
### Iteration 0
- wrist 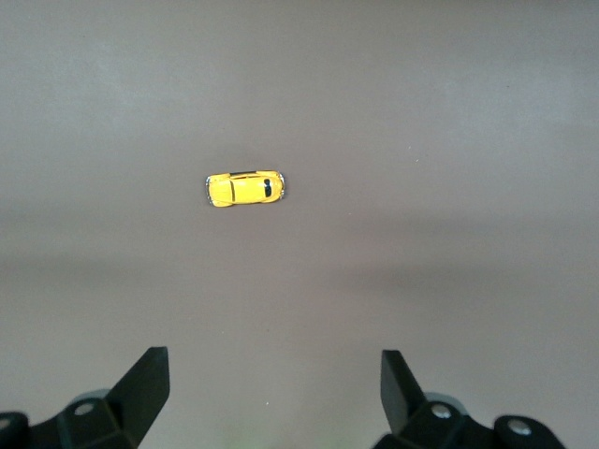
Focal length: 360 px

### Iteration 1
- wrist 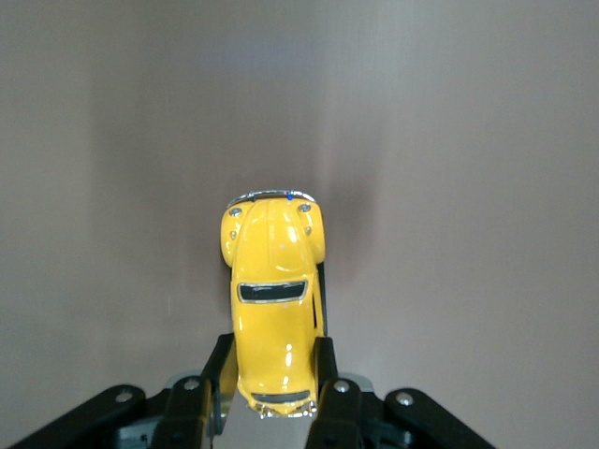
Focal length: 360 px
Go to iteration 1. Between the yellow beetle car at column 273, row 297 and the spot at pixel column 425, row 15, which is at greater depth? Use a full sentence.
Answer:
Between the yellow beetle car at column 273, row 297 and the spot at pixel column 425, row 15, the object deeper in the scene is the spot at pixel column 425, row 15.
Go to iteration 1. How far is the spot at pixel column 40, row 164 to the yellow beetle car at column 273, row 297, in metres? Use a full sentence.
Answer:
The segment joining the spot at pixel column 40, row 164 and the yellow beetle car at column 273, row 297 has a length of 0.128 m.
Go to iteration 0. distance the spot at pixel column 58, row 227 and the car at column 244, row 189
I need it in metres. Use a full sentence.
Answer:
Taking depth into account, the spot at pixel column 58, row 227 and the car at column 244, row 189 are 0.295 m apart.
